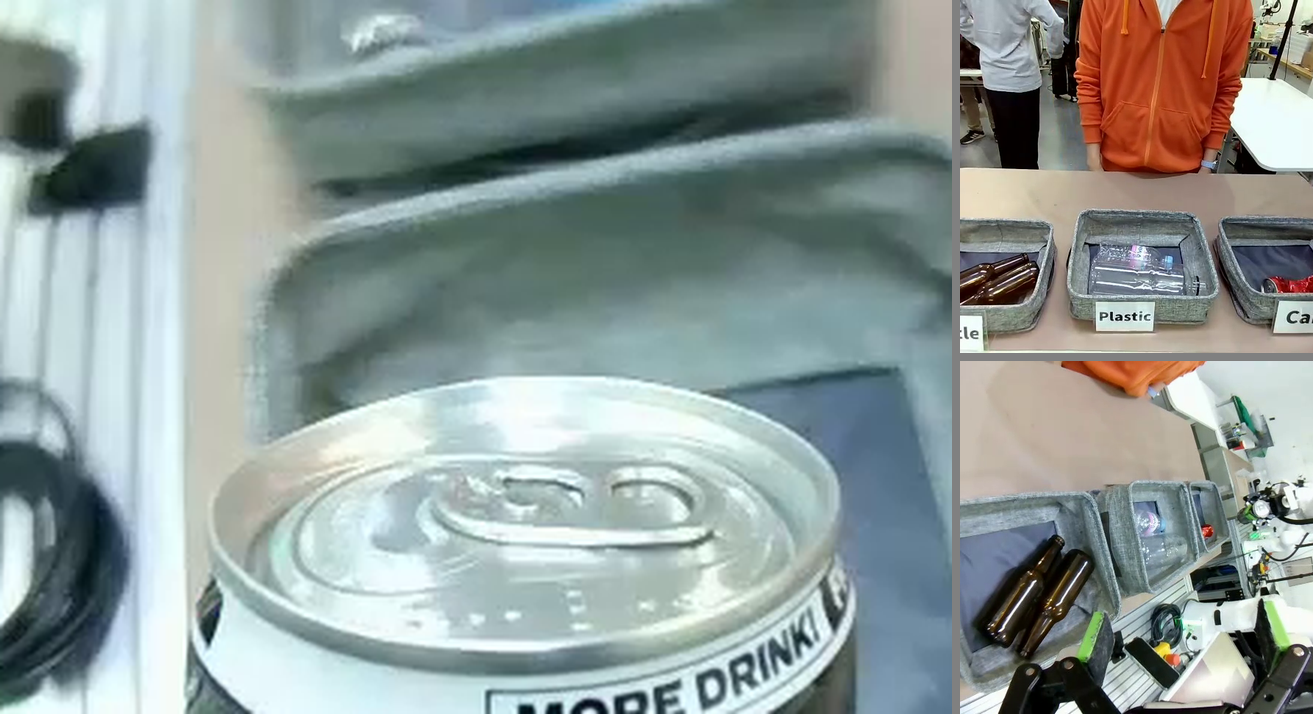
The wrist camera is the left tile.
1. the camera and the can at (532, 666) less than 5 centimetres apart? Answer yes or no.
No
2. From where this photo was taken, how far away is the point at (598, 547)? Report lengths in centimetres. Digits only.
11.0
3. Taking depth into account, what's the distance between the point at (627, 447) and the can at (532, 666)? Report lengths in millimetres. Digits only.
42
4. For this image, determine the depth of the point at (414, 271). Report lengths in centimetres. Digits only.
32.8
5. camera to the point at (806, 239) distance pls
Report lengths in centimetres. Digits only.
33.5
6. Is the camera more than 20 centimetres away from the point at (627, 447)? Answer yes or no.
No
